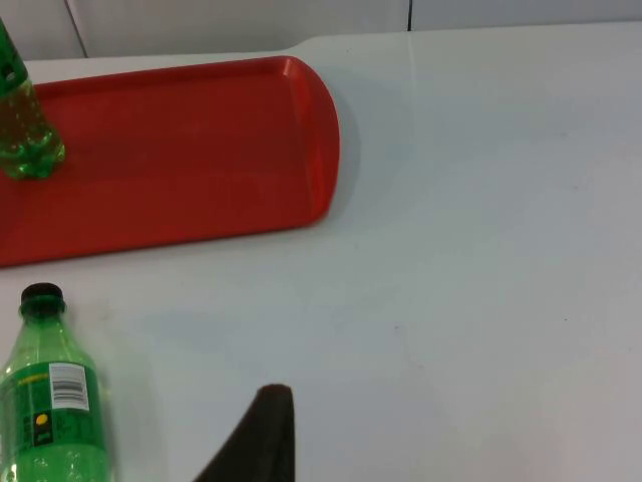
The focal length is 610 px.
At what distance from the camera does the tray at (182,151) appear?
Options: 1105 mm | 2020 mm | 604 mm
604 mm
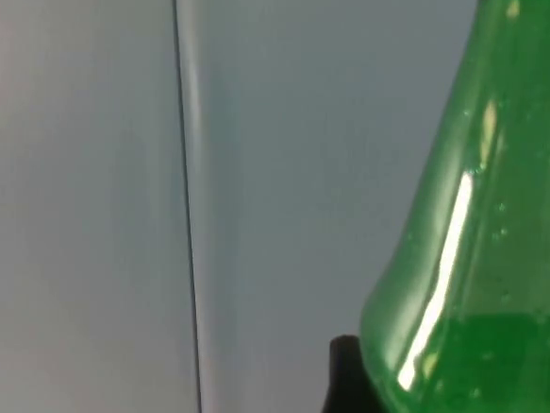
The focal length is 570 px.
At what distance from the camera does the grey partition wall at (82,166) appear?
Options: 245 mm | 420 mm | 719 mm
420 mm
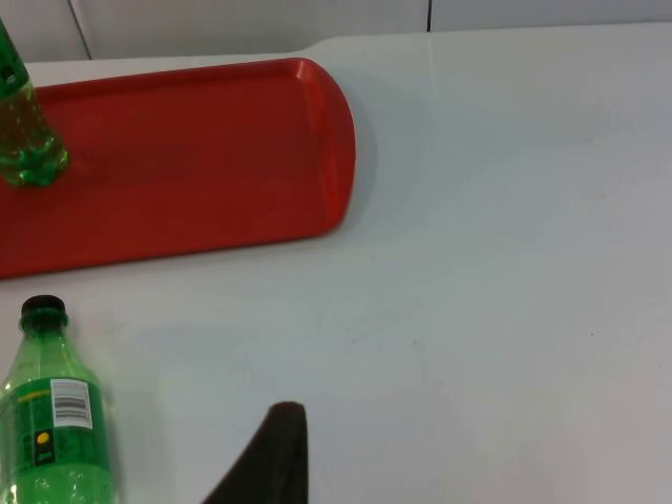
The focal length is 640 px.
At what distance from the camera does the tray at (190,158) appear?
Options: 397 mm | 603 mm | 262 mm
603 mm
